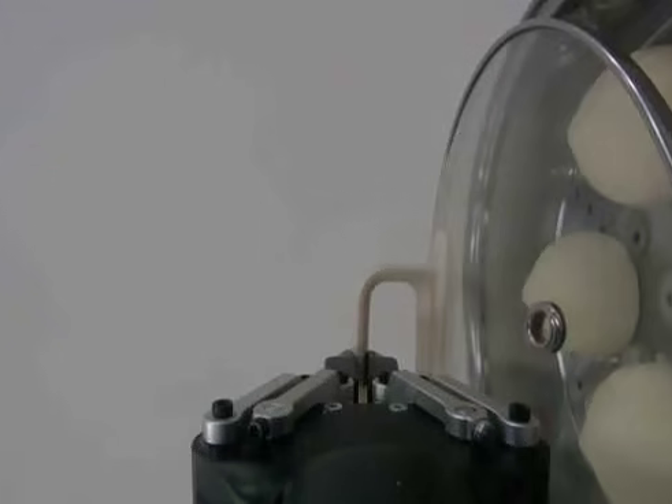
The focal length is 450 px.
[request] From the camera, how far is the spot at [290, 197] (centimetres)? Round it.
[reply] Maybe 53 centimetres.
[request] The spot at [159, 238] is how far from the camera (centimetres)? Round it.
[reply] Around 52 centimetres.
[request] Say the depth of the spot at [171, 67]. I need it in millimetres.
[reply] That's 529 millimetres.
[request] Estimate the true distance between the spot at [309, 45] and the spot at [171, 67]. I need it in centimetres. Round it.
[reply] roughly 17 centimetres
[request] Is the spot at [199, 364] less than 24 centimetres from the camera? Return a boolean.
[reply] false
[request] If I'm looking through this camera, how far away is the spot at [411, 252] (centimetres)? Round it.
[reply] About 53 centimetres from the camera.
